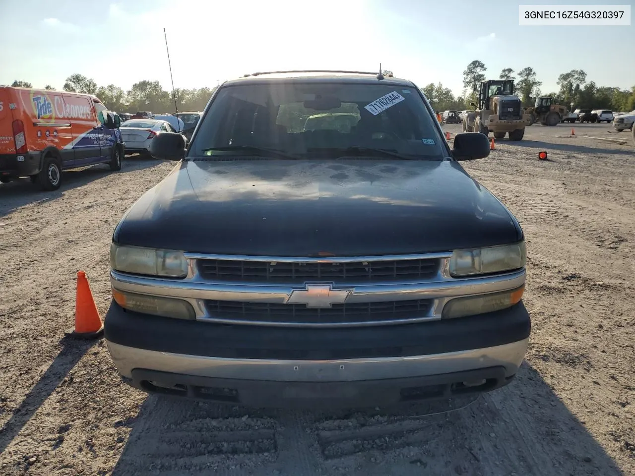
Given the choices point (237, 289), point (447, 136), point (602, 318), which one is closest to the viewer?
point (237, 289)

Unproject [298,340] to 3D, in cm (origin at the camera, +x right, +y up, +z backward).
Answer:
(-8, -44, -202)

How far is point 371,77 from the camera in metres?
3.72

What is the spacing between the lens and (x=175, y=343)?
2.07 m

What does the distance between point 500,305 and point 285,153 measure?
1.67 meters

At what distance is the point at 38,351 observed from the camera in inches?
137

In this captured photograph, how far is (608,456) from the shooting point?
7.68 feet

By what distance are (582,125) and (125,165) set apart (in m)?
48.5

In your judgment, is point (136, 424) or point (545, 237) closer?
point (136, 424)

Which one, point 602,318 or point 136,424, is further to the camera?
point 602,318

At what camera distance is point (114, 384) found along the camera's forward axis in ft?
9.89

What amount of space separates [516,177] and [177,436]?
10997 millimetres

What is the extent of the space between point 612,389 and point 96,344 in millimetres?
3569

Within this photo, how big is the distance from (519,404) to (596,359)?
0.91 metres

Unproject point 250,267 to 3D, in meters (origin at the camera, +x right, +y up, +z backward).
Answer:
(-0.29, -0.13, -2.05)

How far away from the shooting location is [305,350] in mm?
2002

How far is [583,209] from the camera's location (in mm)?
7840

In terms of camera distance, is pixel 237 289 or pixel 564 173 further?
pixel 564 173

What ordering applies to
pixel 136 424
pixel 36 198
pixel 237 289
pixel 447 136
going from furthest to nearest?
pixel 447 136 → pixel 36 198 → pixel 136 424 → pixel 237 289

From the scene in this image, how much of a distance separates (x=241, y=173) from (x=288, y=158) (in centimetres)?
42

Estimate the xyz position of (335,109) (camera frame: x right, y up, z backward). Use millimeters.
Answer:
(140, 992, -3623)

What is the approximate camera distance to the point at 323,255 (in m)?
1.98

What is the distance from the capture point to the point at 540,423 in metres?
2.58
